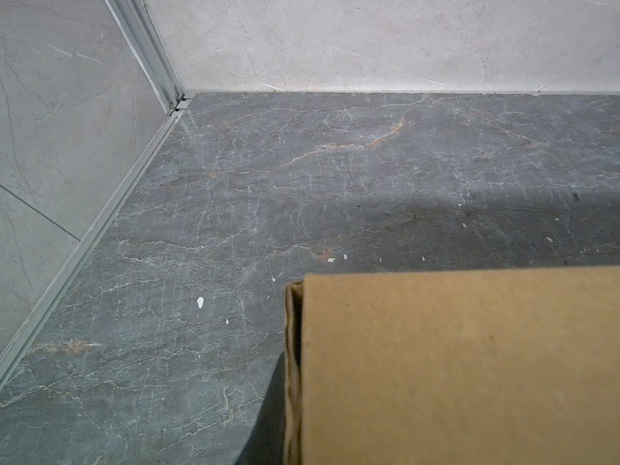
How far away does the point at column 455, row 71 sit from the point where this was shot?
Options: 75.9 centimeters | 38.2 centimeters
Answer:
38.2 centimeters
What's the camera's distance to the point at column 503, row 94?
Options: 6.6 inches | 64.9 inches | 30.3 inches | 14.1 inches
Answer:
14.1 inches
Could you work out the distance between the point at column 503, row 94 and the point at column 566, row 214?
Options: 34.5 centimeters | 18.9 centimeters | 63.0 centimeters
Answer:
18.9 centimeters
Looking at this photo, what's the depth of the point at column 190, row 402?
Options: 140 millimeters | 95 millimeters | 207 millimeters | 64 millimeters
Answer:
207 millimeters
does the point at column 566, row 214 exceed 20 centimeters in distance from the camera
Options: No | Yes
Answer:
Yes
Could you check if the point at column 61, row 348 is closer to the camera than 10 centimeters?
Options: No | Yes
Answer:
No
